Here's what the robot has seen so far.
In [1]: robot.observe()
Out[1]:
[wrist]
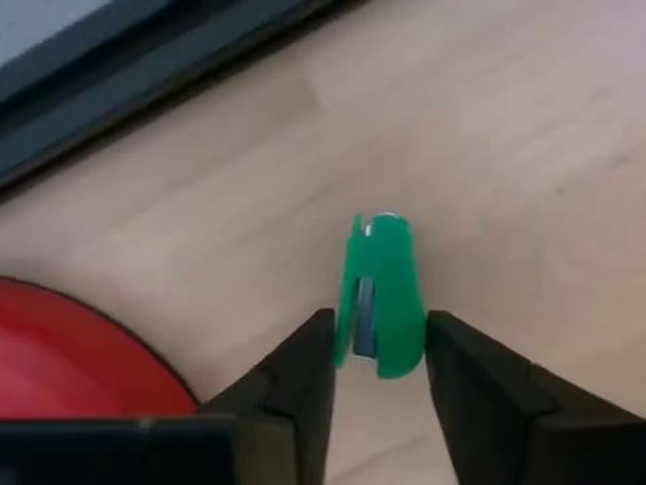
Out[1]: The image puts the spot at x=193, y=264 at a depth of 11.6 cm.
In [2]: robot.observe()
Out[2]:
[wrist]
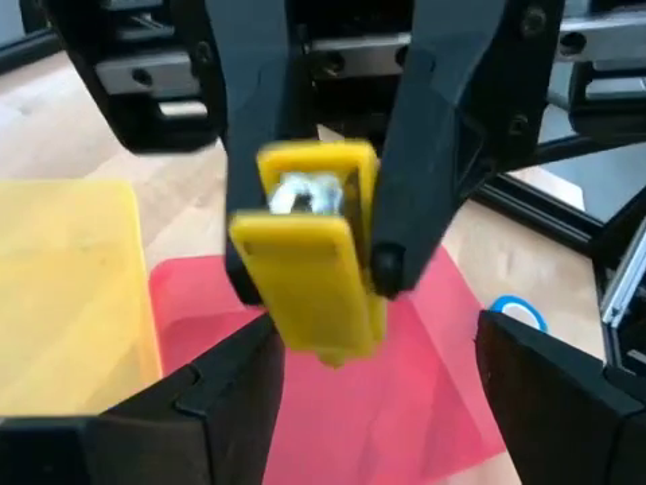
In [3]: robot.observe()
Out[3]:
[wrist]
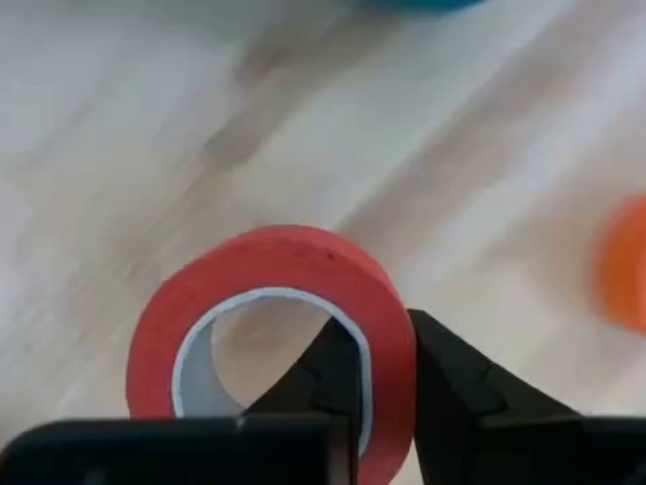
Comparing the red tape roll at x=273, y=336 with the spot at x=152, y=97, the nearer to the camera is the spot at x=152, y=97.
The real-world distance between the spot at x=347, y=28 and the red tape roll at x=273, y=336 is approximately 10.1 cm.
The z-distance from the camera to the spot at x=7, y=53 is 11.9 cm.
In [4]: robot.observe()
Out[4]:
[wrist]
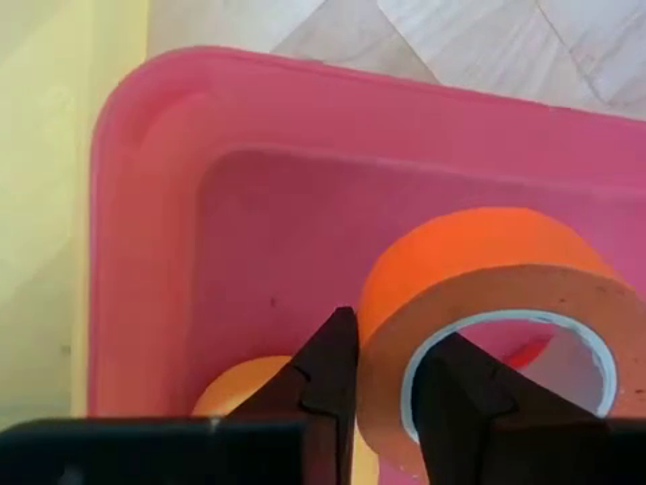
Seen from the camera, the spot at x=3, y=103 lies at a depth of 12.4 cm.
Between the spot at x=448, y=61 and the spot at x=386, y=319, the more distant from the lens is the spot at x=448, y=61.
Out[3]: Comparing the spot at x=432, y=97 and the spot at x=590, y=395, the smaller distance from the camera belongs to the spot at x=432, y=97.
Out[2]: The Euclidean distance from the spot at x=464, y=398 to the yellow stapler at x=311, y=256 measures 36.5 cm.
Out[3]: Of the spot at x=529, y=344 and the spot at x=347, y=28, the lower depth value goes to the spot at x=347, y=28.
